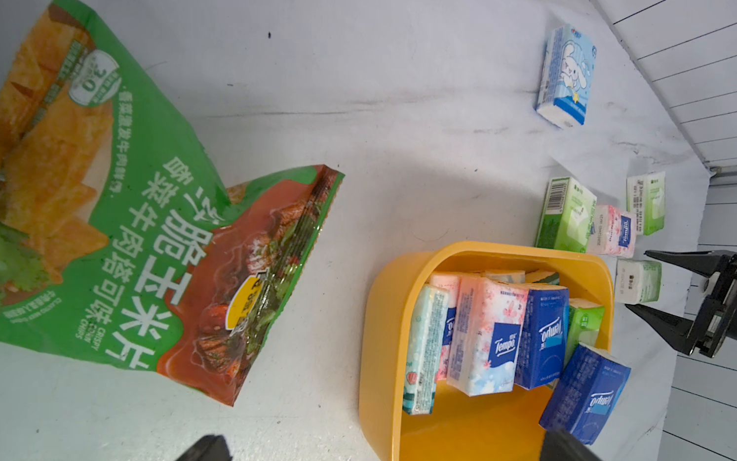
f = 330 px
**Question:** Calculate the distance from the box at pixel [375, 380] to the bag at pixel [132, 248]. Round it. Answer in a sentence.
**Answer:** They're about 0.14 m apart.

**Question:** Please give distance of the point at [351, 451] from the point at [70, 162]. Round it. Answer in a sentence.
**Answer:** I get 0.23 m.

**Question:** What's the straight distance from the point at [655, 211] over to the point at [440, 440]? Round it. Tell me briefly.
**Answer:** Around 0.40 m.

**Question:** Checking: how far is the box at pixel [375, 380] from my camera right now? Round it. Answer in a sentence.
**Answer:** I'd say 0.20 m.

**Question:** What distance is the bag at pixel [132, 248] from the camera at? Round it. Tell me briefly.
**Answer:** Estimated at 0.12 m.

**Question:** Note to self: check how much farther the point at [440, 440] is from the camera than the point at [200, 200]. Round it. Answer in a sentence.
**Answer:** I'd say 0.12 m.

